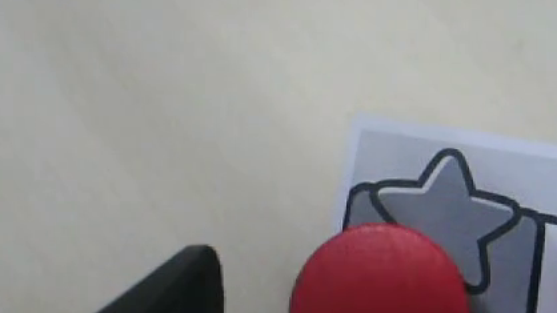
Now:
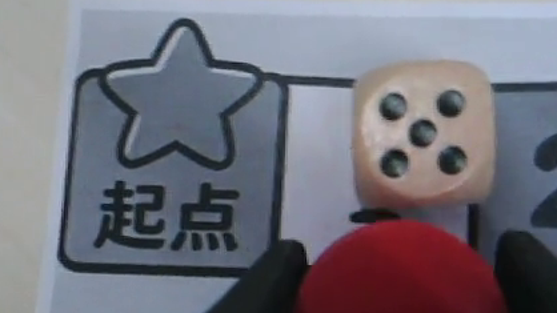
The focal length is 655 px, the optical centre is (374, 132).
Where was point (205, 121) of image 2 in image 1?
[464, 246]
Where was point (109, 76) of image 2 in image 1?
[380, 191]
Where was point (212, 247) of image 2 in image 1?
out of view
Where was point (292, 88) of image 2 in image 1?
[547, 226]
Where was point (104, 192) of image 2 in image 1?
hidden
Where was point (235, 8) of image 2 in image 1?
[500, 145]
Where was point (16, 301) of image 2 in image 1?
out of view
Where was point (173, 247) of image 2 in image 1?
out of view
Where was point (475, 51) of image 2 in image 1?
out of view
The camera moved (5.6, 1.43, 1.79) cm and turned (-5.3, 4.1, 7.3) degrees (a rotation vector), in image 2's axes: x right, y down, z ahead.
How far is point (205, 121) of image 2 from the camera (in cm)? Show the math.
In image 1: (464, 246)
Lens distortion: small
Without the rotation = (464, 246) rotated by (5.3, -4.1, -7.3) degrees = (426, 175)
Shift in x = 426 - 205 = 221 px
Pixels from centre = 426 - 374 = 52 px
Depth = (focal length · move right - pixels from centre · move ahead) / shift = (655 · 5.6 - 52 · 1.79) / 221 = (3668 - 93.08) / 221 = 3574.92 / 221 = 16.2 cm
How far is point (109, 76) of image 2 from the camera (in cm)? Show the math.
In image 1: (380, 191)
Lens distortion: small
Without the rotation = (380, 191) rotated by (5.3, -4.1, -7.3) degrees = (337, 132)
Shift in x = 337 - 109 = 228 px
Pixels from centre = 337 - 374 = -37 px
Depth = (focal length · move right - pixels from centre · move ahead) / shift = (655 · 5.6 - (-37) · 1.79) / 228 = (3668 - (-66.23)) / 228 = 3734.23 / 228 = 16.4 cm
